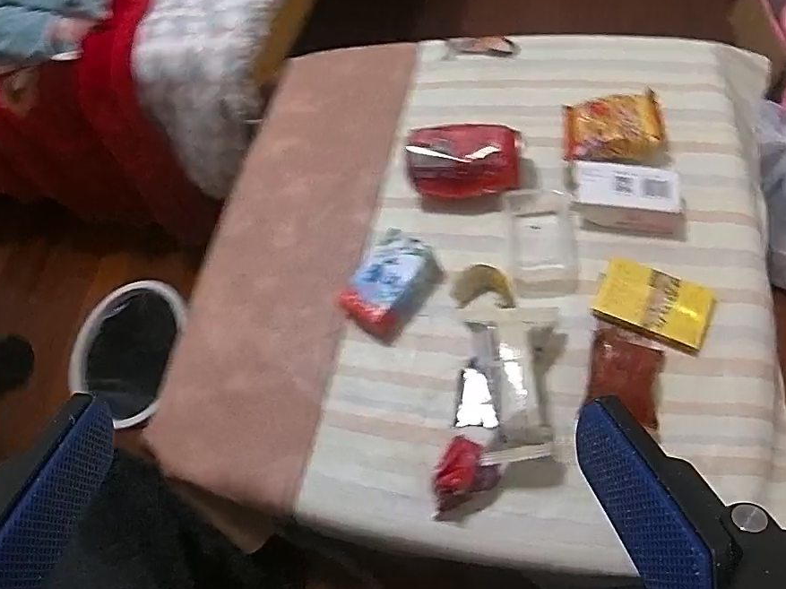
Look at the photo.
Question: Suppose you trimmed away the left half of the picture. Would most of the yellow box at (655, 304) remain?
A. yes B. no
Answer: A

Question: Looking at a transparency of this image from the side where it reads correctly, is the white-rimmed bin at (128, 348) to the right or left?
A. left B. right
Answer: A

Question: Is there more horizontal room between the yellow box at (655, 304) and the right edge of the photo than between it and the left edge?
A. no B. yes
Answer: A

